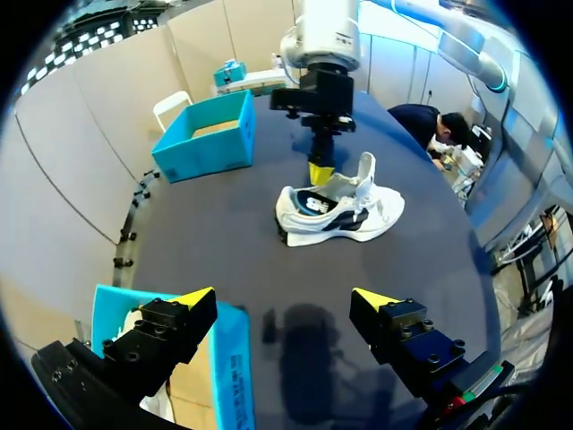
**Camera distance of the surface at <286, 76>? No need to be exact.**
1.41 m.

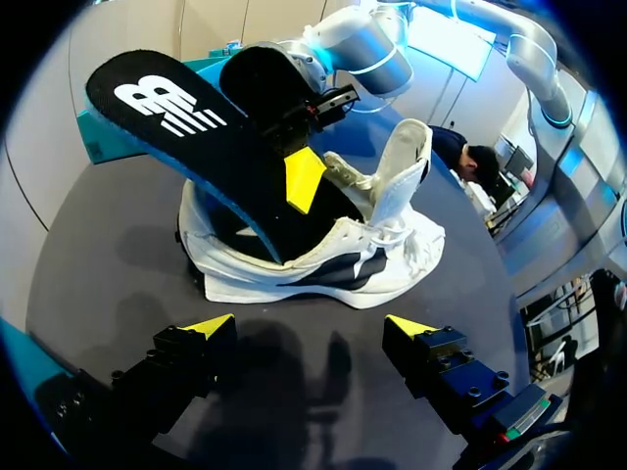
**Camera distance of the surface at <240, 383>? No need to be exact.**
0.15 m.

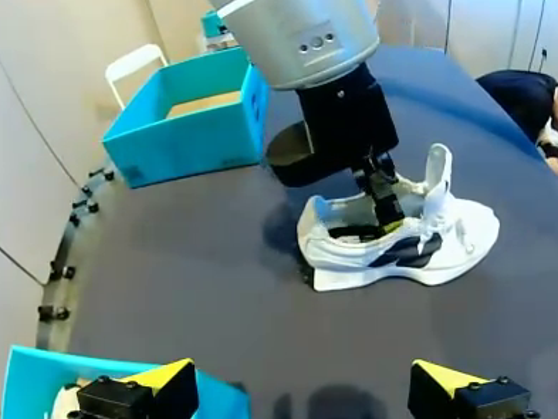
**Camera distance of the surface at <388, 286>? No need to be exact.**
0.37 m.

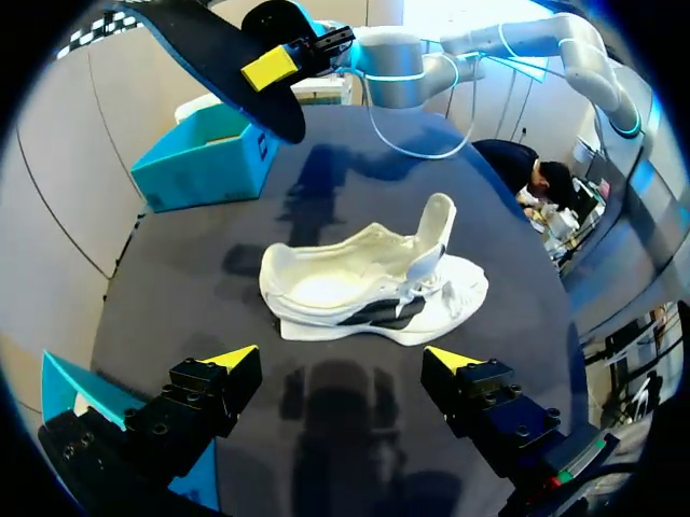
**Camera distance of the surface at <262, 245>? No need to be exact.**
0.36 m.

